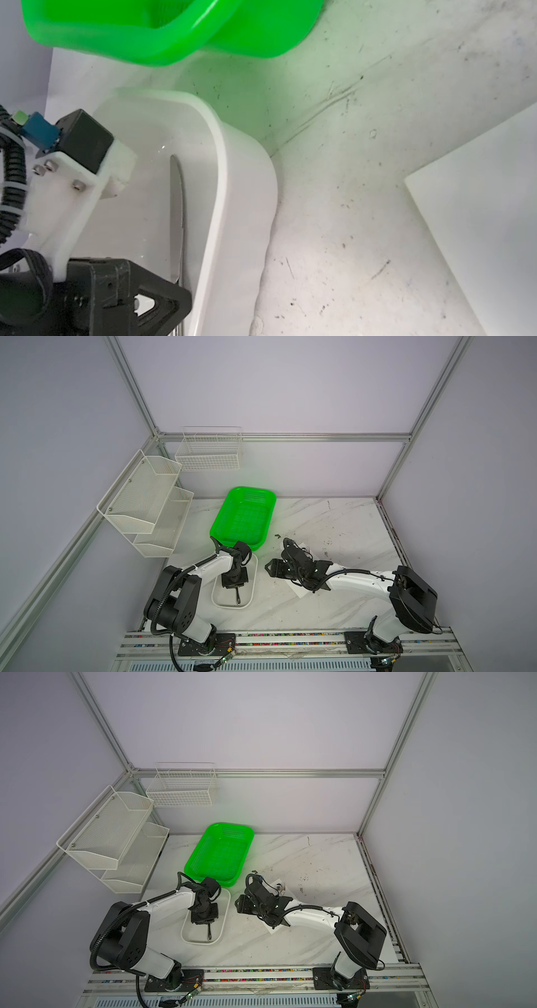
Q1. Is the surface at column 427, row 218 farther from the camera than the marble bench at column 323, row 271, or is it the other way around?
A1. marble bench at column 323, row 271

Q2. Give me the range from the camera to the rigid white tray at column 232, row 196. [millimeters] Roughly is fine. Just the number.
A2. 165

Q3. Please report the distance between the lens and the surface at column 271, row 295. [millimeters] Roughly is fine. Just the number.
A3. 213

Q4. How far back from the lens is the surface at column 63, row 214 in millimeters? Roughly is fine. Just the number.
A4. 186

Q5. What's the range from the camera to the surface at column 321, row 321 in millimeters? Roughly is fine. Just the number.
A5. 191

